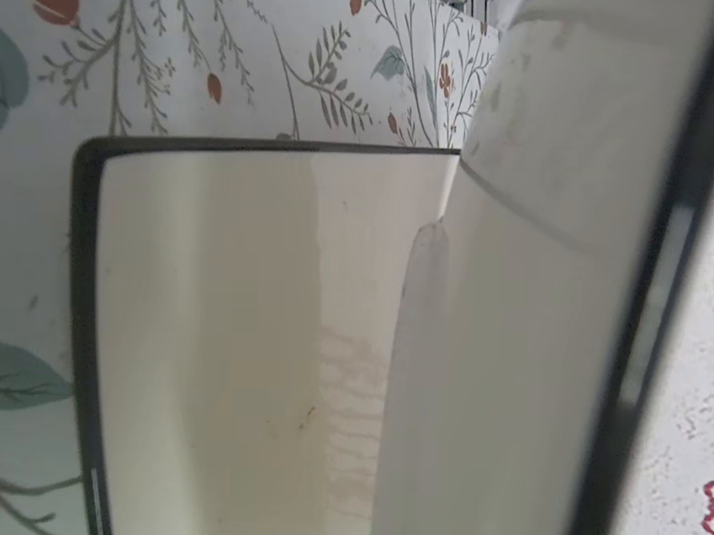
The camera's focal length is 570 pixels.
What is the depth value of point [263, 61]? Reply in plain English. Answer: Looks like 19.3 cm.
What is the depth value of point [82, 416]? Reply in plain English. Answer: Looks like 11.9 cm.
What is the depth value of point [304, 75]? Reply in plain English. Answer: Looks like 21.2 cm.
